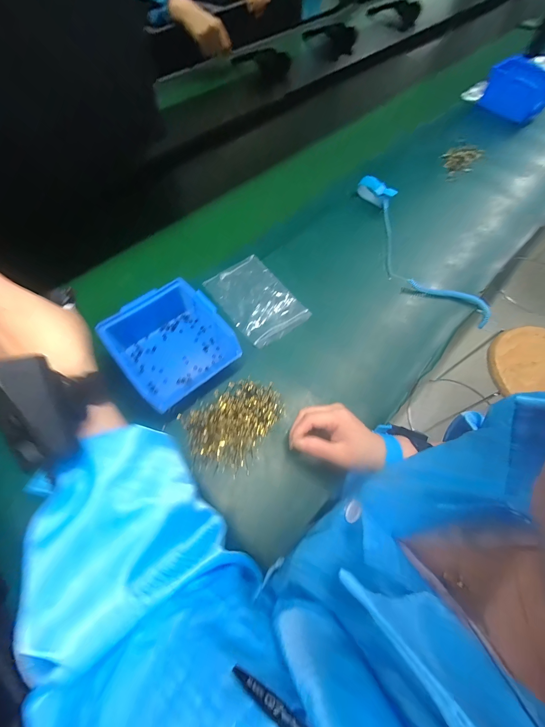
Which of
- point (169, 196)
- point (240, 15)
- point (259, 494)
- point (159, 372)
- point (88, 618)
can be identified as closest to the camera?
point (88, 618)

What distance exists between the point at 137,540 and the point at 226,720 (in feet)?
0.345

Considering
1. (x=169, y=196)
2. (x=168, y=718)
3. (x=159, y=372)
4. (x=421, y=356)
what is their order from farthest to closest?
(x=169, y=196)
(x=421, y=356)
(x=159, y=372)
(x=168, y=718)

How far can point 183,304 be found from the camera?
0.428m

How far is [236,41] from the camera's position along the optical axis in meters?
1.034

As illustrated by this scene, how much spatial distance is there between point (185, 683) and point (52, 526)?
12.0 centimetres

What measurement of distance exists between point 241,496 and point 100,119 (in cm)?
93.7

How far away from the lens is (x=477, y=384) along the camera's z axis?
1158mm

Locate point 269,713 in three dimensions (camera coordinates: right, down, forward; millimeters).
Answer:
(-1, 130, 108)

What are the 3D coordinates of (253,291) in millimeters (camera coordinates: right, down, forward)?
(-29, -112, 455)

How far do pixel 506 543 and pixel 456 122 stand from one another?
940 millimetres

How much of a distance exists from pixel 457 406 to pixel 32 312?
131.1 centimetres

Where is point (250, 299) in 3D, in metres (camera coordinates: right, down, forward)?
(-0.033, -0.099, 0.451)

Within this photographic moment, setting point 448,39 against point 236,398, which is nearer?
point 236,398

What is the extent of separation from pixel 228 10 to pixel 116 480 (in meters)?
1.450

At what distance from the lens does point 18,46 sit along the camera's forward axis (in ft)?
2.020

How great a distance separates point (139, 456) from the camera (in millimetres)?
216

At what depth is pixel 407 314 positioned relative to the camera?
1.621 ft

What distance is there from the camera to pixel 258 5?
2.811 ft

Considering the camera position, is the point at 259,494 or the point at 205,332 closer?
the point at 259,494

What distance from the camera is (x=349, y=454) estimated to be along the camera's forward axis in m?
0.311

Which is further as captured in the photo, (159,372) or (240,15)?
(240,15)

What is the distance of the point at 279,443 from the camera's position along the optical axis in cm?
36.5
